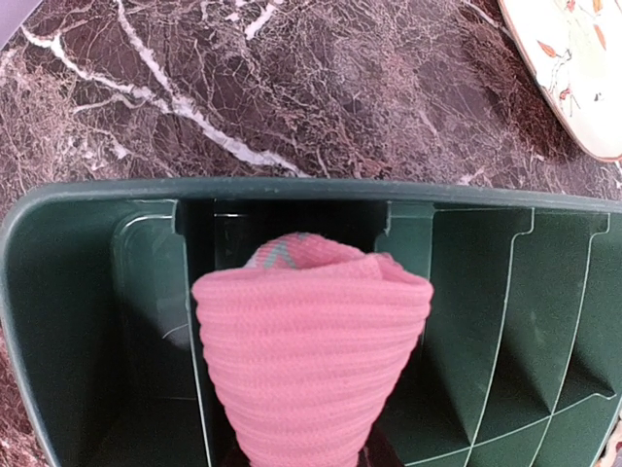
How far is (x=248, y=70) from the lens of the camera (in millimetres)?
157

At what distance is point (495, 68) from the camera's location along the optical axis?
0.575ft

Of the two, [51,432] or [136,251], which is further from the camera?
[136,251]

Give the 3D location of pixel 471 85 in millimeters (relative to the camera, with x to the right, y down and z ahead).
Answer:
(105, -92, 174)

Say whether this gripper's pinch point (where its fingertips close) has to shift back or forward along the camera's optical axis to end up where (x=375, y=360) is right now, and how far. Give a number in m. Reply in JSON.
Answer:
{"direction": "back", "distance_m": 0.030}

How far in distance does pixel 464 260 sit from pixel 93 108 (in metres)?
0.207

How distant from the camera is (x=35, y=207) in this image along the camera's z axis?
0.244 feet

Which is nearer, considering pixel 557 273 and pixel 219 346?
pixel 219 346

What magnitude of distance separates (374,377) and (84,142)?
177 millimetres

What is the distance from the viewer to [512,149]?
18.2 cm

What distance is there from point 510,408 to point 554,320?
0.054m

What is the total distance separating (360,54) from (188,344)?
0.183 metres

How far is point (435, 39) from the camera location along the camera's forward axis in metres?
0.168

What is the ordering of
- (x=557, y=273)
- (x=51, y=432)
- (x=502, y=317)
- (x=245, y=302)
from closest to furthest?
(x=245, y=302) < (x=51, y=432) < (x=502, y=317) < (x=557, y=273)

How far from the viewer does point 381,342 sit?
0.062 m

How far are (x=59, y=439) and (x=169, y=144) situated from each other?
14.4cm

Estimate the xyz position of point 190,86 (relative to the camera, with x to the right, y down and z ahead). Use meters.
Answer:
(-0.058, -0.077, 0.154)

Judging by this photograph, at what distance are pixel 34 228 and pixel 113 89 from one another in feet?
0.331

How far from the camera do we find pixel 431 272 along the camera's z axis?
178mm

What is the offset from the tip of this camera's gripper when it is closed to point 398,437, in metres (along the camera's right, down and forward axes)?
(0.044, 0.044, 0.044)

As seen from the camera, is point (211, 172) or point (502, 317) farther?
point (211, 172)

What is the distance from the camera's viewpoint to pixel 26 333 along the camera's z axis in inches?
3.20

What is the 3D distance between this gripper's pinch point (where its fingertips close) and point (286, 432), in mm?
39

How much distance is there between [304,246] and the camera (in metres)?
0.075

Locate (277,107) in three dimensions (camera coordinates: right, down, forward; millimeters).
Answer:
(-13, -65, 162)

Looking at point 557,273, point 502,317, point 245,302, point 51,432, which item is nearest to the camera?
point 245,302

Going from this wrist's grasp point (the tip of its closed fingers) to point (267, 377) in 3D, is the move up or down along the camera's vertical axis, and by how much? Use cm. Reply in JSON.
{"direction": "up", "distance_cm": 2.8}
